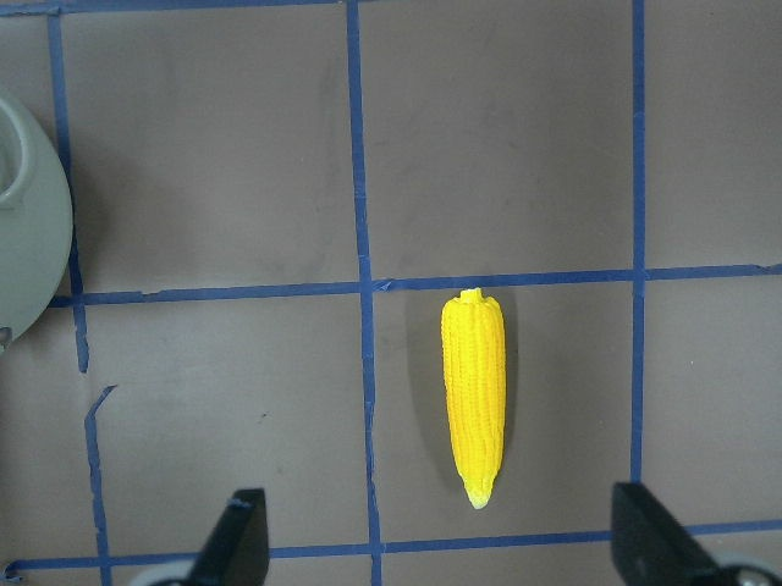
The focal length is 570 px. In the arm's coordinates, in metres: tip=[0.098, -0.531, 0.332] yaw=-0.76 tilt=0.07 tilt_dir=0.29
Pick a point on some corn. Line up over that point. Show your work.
Corn: at (473, 332)
Spot straight below the gripper: (398, 344)
Error right in the image ~ 0.058 m
Error up in the image ~ 0.014 m
Image right, in the arm's axes = (cos(yaw), sin(yaw)) = (cos(-0.76), sin(-0.76)) = (0.725, -0.689)
Image up, in the arm's axes = (-sin(yaw), cos(yaw)) = (0.689, 0.725)
Move = error right * image right + error up * image up = 0.058 * (0.725, -0.689) + 0.014 * (0.689, 0.725) = (0.052, -0.030) m
Target = tip + move = (0.098, -0.531) + (0.052, -0.030) = (0.150, -0.561) m
Distance to move = sqrt(0.052**2 + (-0.030)**2) = 0.060 m
Lined up already (within 0.02 m)? 0.060 >= 0.02, so no
